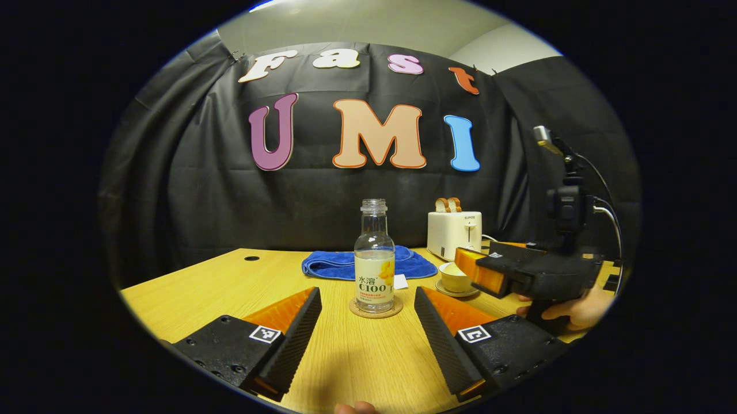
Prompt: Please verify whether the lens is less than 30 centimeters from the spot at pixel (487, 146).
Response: No

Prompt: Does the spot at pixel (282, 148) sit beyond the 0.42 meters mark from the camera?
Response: Yes

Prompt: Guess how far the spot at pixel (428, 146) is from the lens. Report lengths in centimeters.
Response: That's 67.1 centimeters.

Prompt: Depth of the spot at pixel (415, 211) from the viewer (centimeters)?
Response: 67.9 centimeters.

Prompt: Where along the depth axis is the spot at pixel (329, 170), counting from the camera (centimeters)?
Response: Depth: 62.8 centimeters.

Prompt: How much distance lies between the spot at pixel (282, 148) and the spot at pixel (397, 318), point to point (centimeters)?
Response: Just about 61.5 centimeters.

